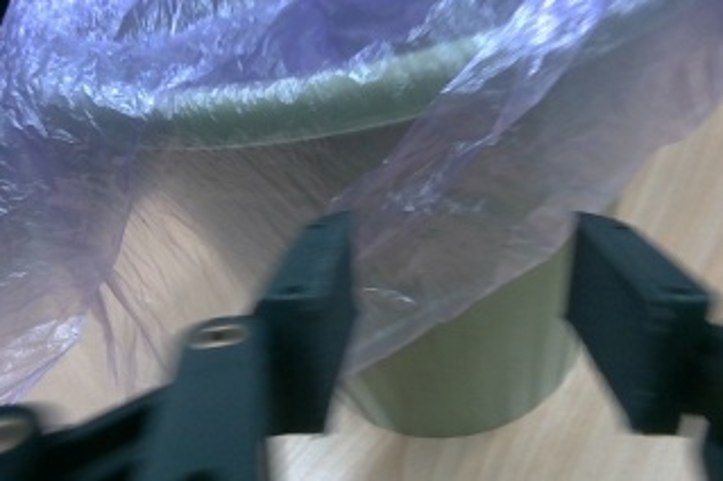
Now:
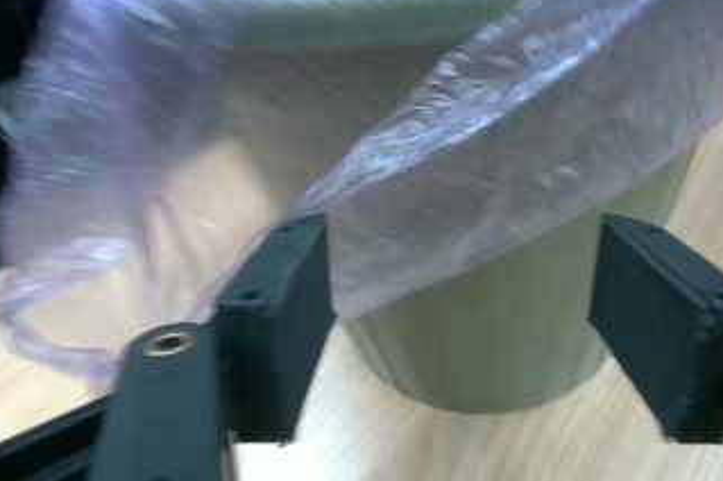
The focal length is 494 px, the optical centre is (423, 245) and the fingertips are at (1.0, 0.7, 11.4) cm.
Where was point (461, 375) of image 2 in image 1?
[424, 404]
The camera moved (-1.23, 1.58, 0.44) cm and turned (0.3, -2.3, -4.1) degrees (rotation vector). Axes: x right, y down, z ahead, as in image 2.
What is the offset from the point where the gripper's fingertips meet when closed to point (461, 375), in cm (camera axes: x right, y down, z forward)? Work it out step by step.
In image 1: (424, 404)
Lens distortion: small
With the camera's turn undone = (424, 404) rotated by (-0.3, 2.3, 4.1) degrees = (432, 407)
Shift in y = 407 - 375 = 32 px
Pixels from centre = 407 - 245 = 162 px
Depth = (focal length * move down - pixels from centre * move ahead) / shift = (494 * 1.58 - 162 * 0.44) / 32 = (780.52 - 71.28) / 32 = 709.24 / 32 = 22.2 cm
Right of the camera = (x - centre x) * depth / focal length = (461 - 423) * 22.2 / 494 = 1.7 cm
Down from the camera = (y - centre y) * depth / focal length = (375 - 245) * 22.2 / 494 = 5.8 cm
From the fingertips = (right, down, depth) - fingertips = (1.7, 5.8, 22.2) - (1.0, 0.7, 11.4) = (0.7, 5.1, 10.8) cm
Between the fingers? no
